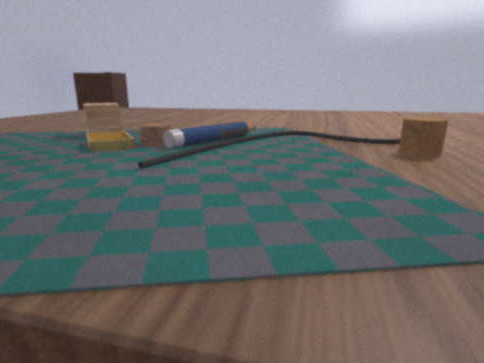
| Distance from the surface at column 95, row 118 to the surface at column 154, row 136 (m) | 0.104 m |
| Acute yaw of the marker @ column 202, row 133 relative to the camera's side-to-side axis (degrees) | 49 degrees |
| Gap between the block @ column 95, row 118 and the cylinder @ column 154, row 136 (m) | 0.062 m |
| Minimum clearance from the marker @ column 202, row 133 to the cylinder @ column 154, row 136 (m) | 0.007 m |
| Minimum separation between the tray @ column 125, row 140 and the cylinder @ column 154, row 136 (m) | 0.009 m |
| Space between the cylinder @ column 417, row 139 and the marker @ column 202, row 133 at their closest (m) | 0.171 m |
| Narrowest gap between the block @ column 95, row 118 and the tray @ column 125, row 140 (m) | 0.025 m |
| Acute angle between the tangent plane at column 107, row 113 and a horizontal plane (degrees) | 90 degrees |
